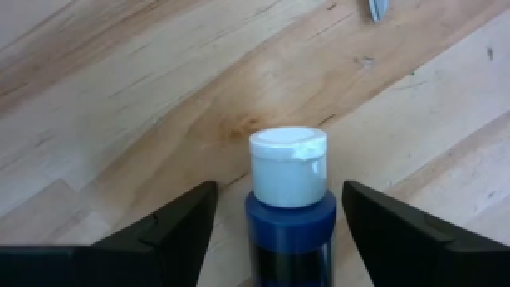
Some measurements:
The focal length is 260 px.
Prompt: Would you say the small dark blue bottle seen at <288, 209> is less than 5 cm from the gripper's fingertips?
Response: Yes

